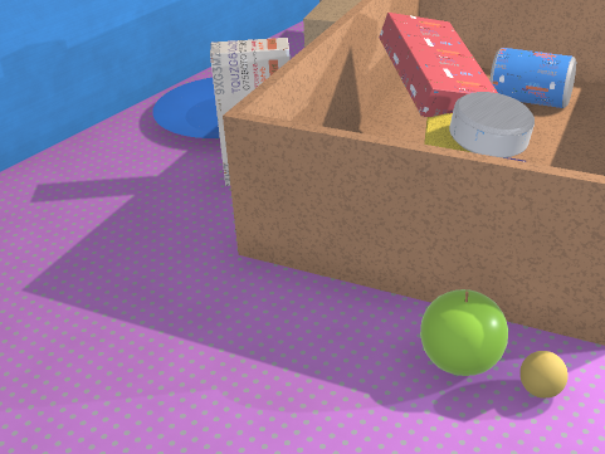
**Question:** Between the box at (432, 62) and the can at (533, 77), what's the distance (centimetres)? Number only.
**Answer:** 25.3

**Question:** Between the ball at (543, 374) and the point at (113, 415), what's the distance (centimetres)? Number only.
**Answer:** 36.6

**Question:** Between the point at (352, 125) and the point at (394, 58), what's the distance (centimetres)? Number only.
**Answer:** 14.2

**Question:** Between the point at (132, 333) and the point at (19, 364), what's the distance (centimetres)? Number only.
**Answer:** 10.5

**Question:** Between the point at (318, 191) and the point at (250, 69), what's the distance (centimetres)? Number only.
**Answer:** 21.3

